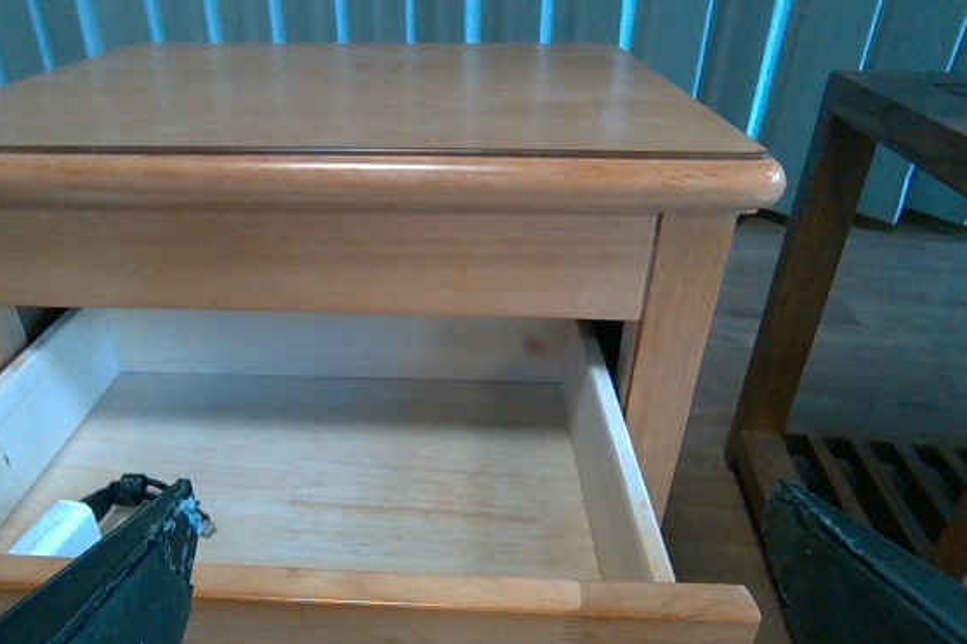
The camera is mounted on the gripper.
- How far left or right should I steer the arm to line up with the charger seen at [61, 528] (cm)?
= 17.9 left
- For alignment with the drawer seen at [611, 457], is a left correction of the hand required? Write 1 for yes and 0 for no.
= 0
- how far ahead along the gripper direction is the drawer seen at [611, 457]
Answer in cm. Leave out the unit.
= 18.6
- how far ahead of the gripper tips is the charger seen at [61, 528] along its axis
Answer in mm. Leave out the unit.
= 166
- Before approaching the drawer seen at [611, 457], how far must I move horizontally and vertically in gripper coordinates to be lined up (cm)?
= 8.8 right, then 14.6 down
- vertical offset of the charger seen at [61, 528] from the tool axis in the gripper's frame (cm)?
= 17.5 down
